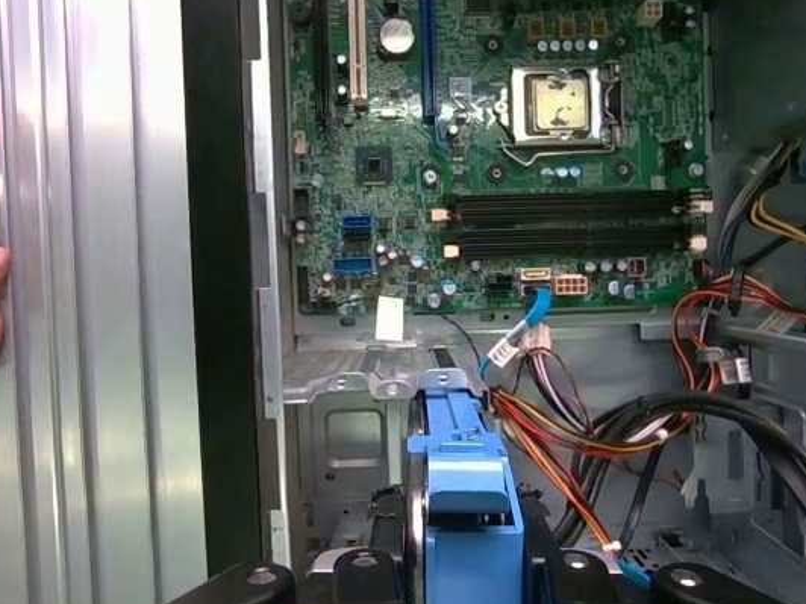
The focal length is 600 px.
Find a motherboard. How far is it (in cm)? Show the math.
Position in the image: (499, 120)
Opposite edges: (289, 117), (705, 111)
Span in the image = √((705 - 289)² + (117 - 111)²) = 416 px
Physical span ≈ 24.9 cm
Distance from the camera = focal length · physical span / span in the image = 600 · 24.9 / 416 = 35.9 cm
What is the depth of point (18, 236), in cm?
37.0
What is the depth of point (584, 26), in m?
0.355
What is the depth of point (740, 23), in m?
0.334
